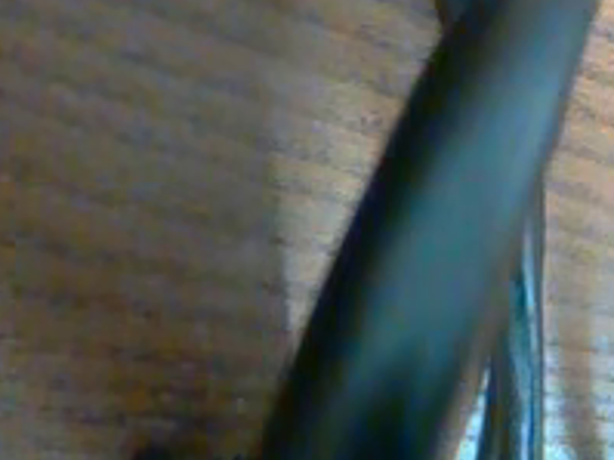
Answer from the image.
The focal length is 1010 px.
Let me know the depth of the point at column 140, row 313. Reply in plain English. It's about 8.7cm away.
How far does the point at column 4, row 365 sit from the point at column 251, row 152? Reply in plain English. Close to 2.7cm.
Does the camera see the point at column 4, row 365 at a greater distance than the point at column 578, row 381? No
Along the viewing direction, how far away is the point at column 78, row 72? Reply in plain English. I'd estimate 7.3cm.
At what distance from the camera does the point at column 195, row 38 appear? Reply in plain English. That's 7.6cm.
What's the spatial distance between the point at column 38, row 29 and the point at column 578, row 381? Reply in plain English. Around 8.5cm.
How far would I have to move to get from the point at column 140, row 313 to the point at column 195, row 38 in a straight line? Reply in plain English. roughly 2.5cm
